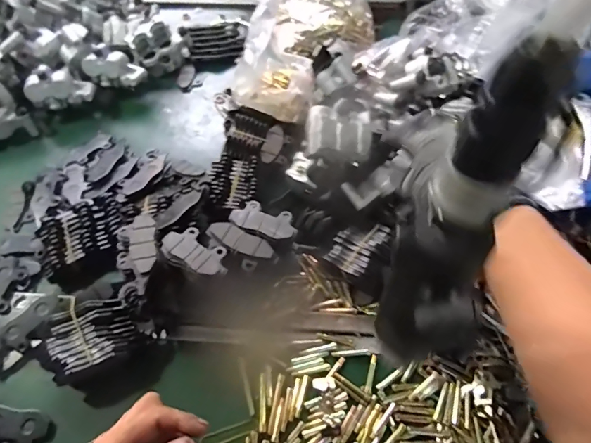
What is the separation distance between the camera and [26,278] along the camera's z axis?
46.4 cm

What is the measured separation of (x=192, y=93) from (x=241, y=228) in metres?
0.34

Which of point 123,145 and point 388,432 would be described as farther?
point 123,145

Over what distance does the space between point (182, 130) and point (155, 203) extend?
0.15m

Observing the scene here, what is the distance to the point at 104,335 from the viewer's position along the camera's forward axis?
40.7 cm

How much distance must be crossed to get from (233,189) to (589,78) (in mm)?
482

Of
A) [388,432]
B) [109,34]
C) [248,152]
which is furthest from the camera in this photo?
[109,34]

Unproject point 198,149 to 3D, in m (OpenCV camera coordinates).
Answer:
(-0.148, -0.107, 0.586)

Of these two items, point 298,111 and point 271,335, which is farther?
point 298,111

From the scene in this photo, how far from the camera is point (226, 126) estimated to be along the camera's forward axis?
0.60 meters

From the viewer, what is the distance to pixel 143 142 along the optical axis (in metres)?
0.59

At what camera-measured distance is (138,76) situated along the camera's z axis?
0.62m

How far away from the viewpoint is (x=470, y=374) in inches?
16.83

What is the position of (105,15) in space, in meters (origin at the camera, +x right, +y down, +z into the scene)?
(-0.349, -0.373, 0.700)

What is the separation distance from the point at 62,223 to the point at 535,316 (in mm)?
499

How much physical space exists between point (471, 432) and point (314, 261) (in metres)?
0.24

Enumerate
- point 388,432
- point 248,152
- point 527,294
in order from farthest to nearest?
1. point 248,152
2. point 388,432
3. point 527,294

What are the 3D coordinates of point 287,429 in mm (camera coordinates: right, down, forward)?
(-11, 209, 405)

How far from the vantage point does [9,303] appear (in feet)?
1.47

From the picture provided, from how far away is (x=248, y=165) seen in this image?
0.54m

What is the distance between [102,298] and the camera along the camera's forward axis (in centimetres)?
42.5

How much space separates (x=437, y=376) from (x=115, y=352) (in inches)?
13.23

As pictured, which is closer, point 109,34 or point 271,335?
point 271,335
